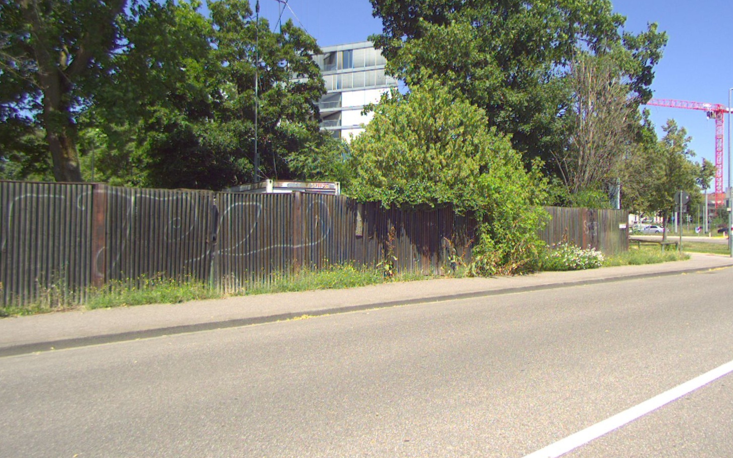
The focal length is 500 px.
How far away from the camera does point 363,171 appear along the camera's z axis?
57.2 ft

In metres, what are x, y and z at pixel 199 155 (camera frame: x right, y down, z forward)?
(-9.74, -4.13, 28.62)

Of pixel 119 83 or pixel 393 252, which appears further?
pixel 119 83

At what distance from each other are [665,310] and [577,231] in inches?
398

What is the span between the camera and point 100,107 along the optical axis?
1416 cm

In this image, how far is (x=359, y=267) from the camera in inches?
476

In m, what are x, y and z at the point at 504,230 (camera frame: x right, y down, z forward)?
(4.01, 0.04, 14.53)

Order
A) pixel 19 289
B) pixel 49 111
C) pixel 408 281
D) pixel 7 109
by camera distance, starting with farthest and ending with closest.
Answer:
pixel 7 109 → pixel 49 111 → pixel 408 281 → pixel 19 289

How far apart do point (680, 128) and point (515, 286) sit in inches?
1268

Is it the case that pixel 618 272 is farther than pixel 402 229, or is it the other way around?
pixel 618 272

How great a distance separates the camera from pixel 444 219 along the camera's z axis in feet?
46.2

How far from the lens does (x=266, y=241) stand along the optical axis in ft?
34.8

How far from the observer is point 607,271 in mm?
14703

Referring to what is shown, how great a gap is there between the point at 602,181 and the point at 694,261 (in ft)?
14.5

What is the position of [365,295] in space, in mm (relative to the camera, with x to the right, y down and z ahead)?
(-22, 1228, 9606)

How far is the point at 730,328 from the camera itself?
280 inches

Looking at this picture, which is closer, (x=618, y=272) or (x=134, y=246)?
(x=134, y=246)

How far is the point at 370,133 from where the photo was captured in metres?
17.6

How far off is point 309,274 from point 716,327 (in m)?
7.26

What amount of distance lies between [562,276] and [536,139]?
12.0 m

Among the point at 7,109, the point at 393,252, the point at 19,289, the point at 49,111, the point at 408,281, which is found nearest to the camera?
the point at 19,289

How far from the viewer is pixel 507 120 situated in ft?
67.8

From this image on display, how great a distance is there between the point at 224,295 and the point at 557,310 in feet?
19.5
